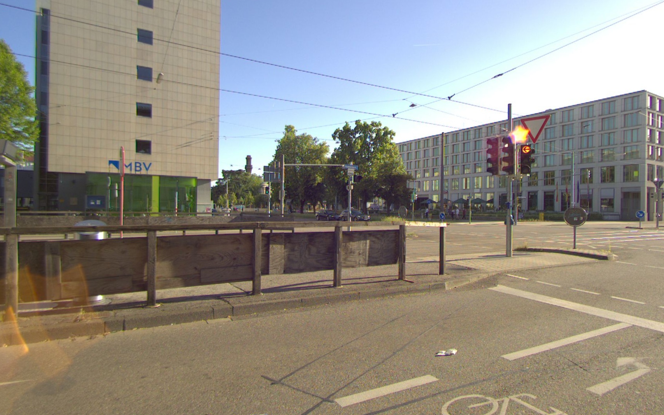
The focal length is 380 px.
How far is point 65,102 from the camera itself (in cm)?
3287

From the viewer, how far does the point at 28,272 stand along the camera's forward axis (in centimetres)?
448

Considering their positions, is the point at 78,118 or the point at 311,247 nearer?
the point at 311,247

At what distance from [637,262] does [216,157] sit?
3573 cm

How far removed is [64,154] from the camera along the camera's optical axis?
3285cm

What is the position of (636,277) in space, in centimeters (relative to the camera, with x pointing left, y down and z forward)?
(-659, 145, 822)

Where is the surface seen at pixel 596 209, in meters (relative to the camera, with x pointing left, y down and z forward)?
(-47.93, 0.37, 69.10)

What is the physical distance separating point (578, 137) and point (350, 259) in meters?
89.3

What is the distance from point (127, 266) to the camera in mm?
4966

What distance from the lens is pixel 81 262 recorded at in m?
4.71

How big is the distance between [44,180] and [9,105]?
20.3 meters

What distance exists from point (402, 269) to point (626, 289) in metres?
4.09

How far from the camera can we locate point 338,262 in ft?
21.5

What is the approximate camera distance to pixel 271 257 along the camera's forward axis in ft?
19.5

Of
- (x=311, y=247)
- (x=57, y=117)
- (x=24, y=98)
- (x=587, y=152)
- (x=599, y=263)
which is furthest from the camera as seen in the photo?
(x=587, y=152)

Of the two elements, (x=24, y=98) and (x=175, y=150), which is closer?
(x=24, y=98)

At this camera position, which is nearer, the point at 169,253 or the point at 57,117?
the point at 169,253

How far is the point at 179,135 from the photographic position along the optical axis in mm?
37439

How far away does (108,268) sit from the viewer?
487 cm

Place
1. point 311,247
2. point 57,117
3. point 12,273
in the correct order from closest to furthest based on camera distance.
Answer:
point 12,273 → point 311,247 → point 57,117

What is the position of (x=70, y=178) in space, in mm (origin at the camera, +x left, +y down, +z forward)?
(22641, -2366, 33346)

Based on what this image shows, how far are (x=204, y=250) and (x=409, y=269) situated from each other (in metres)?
4.47

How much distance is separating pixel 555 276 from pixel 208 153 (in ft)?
118
